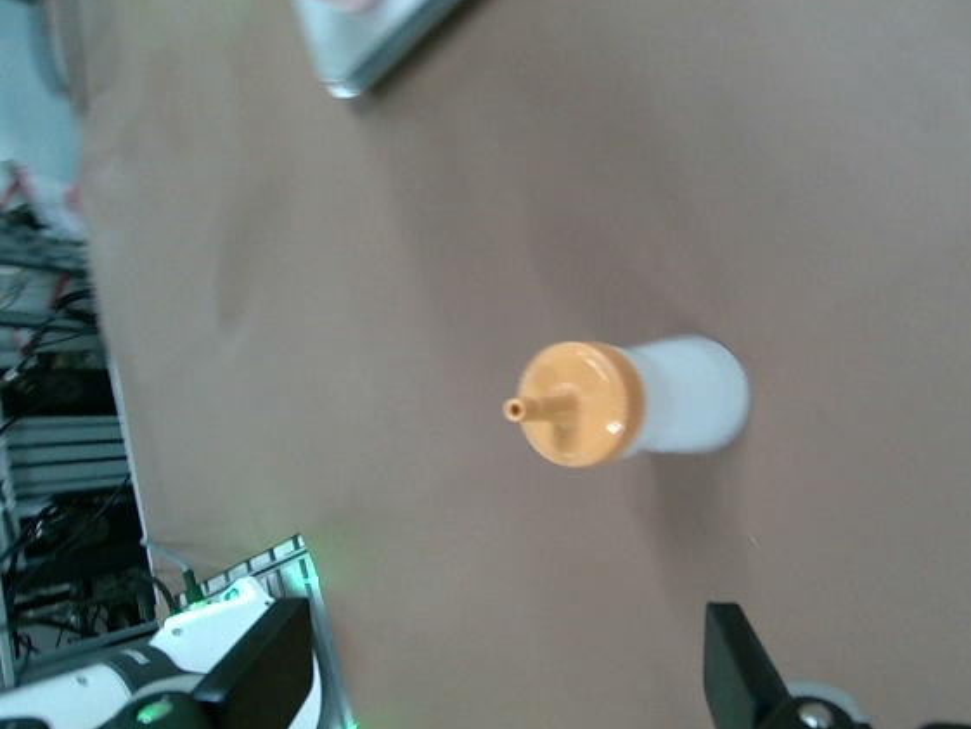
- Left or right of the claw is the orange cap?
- Right
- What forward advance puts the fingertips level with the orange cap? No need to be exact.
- 12 cm
